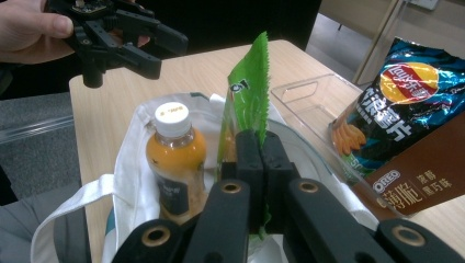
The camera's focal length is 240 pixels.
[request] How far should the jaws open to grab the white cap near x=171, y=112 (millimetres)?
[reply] 29
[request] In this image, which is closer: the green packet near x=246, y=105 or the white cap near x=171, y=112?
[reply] green packet
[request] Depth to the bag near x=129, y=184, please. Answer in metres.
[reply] 0.239
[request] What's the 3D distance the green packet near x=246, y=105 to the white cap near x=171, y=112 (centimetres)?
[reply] 10.1
